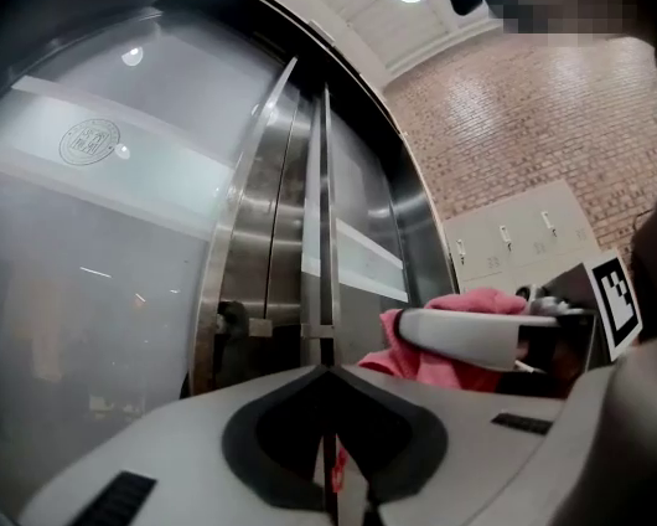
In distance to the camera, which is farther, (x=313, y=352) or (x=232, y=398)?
(x=313, y=352)

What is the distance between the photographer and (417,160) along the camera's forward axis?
1.954 m

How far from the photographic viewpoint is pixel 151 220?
24.2 cm

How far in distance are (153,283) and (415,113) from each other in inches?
126.24

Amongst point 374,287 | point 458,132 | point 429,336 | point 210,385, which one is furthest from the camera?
point 458,132

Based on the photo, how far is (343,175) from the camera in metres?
0.834

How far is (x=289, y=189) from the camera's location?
505 mm

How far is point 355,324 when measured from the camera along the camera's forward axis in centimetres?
59.1

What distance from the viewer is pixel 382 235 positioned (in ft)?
3.136

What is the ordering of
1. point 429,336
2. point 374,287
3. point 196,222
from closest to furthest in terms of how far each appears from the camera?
point 429,336 < point 196,222 < point 374,287

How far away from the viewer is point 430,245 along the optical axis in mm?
1039

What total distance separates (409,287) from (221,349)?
1.038m

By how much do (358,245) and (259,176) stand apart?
453 mm

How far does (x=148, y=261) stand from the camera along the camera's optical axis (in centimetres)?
22.6

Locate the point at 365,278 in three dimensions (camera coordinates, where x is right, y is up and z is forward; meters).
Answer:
(0.141, -0.059, 0.710)

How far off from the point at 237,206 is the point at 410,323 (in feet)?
0.935

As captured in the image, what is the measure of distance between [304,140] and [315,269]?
0.508 meters

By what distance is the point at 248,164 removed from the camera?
312mm

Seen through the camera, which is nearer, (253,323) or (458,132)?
(253,323)

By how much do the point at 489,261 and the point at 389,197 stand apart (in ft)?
2.452

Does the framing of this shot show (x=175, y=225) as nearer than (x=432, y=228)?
Yes

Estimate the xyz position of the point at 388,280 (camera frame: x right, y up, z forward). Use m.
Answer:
(0.282, -0.082, 0.855)

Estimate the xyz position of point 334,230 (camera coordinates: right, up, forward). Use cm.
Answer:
(1.4, 8.3, 46.7)
